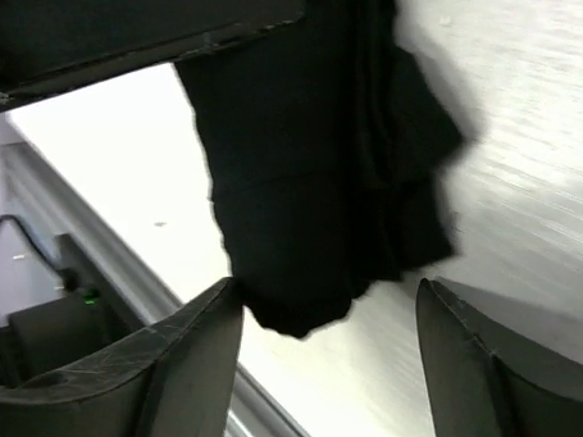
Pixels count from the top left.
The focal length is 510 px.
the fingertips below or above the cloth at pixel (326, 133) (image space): below
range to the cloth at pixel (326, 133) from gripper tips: 0.04 m
